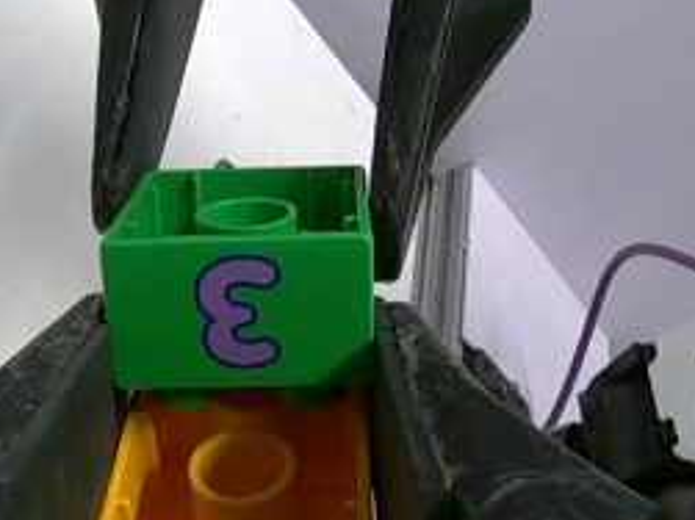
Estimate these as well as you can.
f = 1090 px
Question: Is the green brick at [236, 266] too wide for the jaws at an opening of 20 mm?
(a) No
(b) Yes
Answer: (b) Yes

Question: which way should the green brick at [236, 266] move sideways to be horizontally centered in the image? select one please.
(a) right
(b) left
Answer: (a) right

